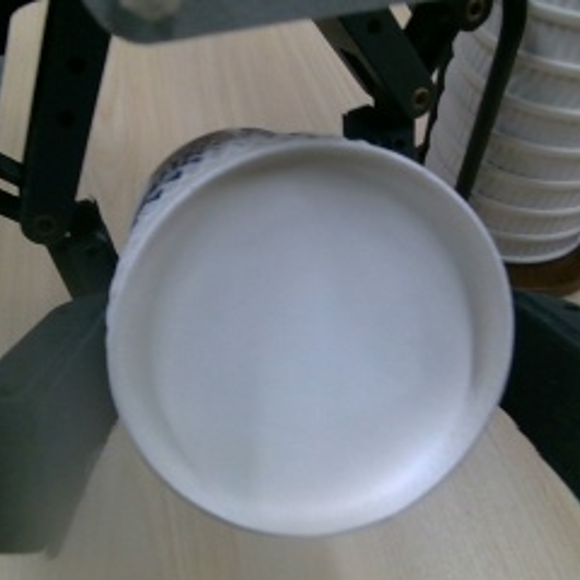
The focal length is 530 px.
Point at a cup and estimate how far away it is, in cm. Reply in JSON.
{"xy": [310, 310], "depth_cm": 7.1}
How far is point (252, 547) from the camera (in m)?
0.18
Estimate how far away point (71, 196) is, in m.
0.11
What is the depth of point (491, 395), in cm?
7.3
